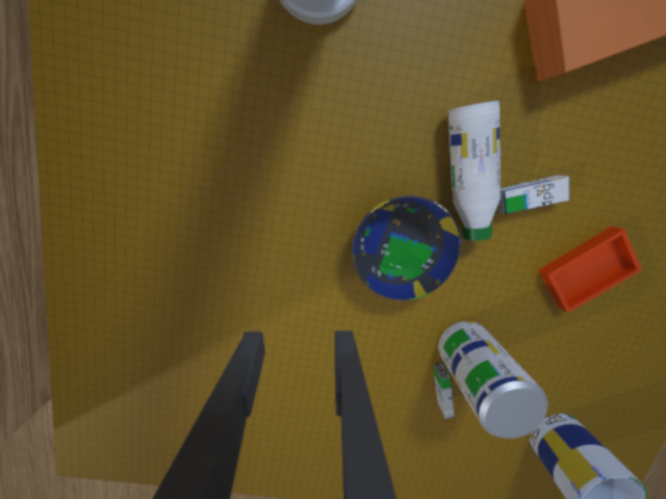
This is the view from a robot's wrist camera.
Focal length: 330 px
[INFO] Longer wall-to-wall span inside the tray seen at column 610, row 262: 86 mm
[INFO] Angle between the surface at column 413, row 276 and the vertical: 39 degrees
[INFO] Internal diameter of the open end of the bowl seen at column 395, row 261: 111 mm
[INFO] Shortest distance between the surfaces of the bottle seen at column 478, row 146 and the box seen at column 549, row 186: 11 mm
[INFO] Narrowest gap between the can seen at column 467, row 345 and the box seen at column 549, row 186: 140 mm
